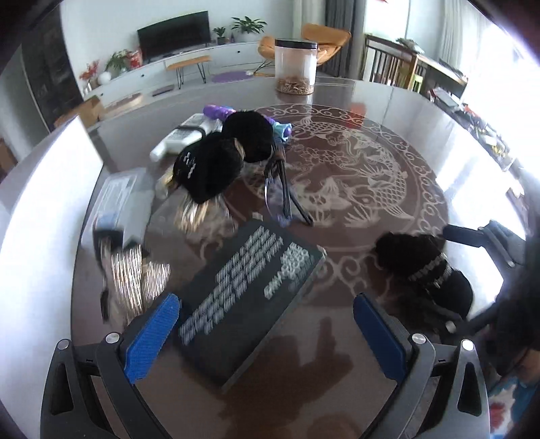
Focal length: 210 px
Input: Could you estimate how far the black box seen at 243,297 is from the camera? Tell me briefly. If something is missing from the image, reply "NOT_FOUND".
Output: About 11.7 cm.
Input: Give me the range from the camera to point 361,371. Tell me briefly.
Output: Close to 11.6 cm.
